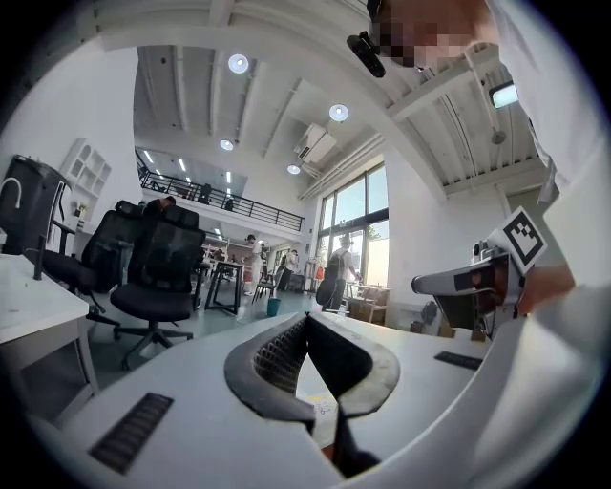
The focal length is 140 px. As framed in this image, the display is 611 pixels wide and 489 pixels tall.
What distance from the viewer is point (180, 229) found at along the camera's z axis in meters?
1.059

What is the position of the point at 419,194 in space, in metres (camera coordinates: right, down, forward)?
(2.529, -1.094, 2.620)

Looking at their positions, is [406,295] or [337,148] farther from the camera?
[337,148]

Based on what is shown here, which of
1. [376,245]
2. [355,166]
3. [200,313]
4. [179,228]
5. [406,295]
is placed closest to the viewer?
[179,228]

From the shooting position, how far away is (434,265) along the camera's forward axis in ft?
7.111

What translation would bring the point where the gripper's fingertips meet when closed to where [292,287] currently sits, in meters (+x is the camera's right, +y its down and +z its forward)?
(-0.574, 1.948, 6.242)

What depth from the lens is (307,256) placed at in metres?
6.318

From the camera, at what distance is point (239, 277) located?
7.354 feet

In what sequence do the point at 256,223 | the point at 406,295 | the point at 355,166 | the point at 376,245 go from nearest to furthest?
the point at 406,295 → the point at 376,245 → the point at 355,166 → the point at 256,223

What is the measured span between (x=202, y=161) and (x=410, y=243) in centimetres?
805.8

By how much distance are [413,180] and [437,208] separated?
3.063ft

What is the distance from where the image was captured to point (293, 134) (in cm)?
508.3

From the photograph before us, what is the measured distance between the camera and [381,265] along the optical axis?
360.4 centimetres

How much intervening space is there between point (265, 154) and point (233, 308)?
6829 mm

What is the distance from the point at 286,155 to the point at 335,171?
2623 mm

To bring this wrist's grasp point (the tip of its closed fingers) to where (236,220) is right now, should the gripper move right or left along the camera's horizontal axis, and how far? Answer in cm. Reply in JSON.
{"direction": "left", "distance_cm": 291.5}

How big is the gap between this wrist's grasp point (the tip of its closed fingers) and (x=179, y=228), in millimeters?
1482

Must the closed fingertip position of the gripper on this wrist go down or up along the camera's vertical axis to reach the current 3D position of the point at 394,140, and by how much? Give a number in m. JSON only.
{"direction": "up", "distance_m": 1.298}

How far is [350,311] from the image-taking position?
9.355 ft

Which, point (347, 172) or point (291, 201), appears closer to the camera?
point (347, 172)

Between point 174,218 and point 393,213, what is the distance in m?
3.980

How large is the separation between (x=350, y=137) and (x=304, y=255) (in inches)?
208.00

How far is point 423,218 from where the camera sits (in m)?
2.496

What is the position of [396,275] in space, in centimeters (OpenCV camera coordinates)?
(199.7, 69.6, 281.6)

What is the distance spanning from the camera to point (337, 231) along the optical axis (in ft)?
17.830

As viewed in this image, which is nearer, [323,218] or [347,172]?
[347,172]

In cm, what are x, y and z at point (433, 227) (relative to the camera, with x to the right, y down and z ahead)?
(252.5, -31.3, 228.1)
